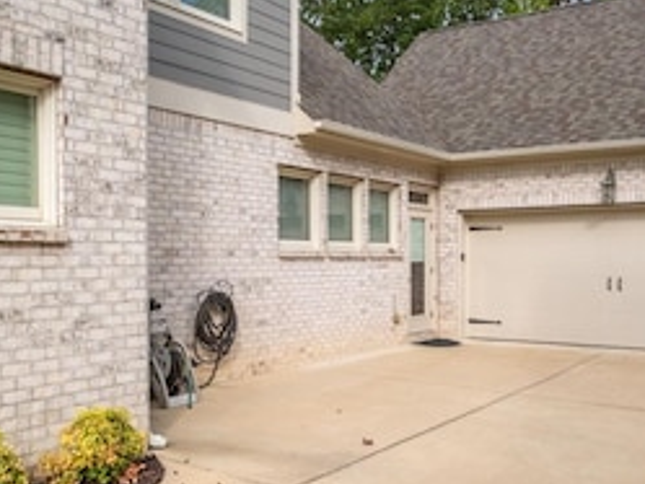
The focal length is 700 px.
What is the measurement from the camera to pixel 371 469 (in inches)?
178

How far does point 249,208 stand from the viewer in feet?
26.2

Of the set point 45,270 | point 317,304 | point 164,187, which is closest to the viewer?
point 45,270

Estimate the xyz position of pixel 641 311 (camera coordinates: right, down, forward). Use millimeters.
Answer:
(4634, 1034, 10143)

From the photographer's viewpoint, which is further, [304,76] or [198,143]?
[304,76]

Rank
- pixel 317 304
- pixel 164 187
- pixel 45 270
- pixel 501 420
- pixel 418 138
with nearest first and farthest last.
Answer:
pixel 45 270, pixel 501 420, pixel 164 187, pixel 317 304, pixel 418 138

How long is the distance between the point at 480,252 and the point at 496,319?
1138 mm

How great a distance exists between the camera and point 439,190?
1182 centimetres

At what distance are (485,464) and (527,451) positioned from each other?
48cm

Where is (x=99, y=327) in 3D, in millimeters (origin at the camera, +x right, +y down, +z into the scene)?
(-1461, 567, 4552)

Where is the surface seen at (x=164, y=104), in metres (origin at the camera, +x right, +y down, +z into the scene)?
(-1.57, -1.35, 7.01)

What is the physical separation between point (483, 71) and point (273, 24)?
20.3 feet

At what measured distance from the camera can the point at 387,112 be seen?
11314mm

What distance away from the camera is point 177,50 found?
7.18m

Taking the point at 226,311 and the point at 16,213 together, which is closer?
the point at 16,213

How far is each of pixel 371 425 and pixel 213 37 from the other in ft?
14.6

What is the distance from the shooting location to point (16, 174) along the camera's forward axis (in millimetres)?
4295

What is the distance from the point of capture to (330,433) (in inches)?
214

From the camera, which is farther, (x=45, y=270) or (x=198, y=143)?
(x=198, y=143)

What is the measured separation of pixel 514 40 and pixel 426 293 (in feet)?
18.5

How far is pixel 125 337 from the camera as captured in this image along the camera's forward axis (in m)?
4.72

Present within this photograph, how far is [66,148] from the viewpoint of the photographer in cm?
435

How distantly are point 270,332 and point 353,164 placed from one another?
287 cm
